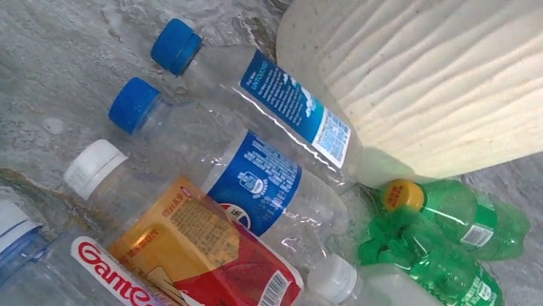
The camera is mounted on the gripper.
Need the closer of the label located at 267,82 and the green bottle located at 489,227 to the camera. The label.
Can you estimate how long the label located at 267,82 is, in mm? 88 mm.
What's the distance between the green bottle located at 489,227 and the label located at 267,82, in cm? 23.6 cm.
